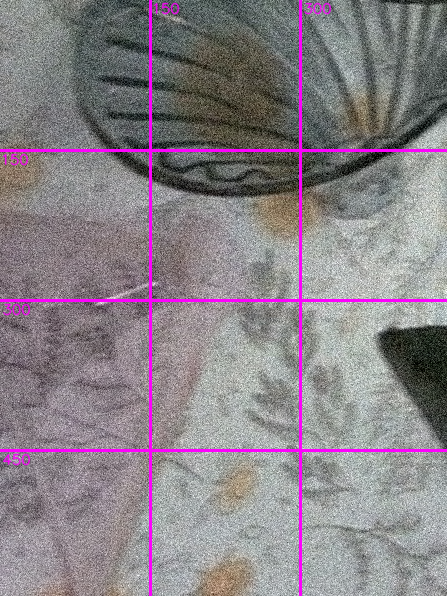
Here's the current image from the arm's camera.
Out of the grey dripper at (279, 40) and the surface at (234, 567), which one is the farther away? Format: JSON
{"estimate": "surface at (234, 567)"}
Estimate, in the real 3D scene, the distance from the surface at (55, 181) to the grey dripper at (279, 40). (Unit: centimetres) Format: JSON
{"estimate_cm": 8.0}
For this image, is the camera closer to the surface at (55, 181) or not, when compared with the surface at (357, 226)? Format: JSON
{"estimate": true}
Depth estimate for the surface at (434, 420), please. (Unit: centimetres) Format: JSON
{"estimate_cm": 11.6}
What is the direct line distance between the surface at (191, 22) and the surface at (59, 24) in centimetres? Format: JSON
{"estimate_cm": 3.7}
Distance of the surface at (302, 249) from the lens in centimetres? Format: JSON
{"estimate_cm": 26.3}
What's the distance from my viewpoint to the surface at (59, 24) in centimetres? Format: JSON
{"estimate_cm": 20.5}
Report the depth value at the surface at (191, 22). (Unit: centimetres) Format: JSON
{"estimate_cm": 21.7}
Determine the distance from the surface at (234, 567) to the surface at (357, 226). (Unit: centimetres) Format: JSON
{"estimate_cm": 13.1}
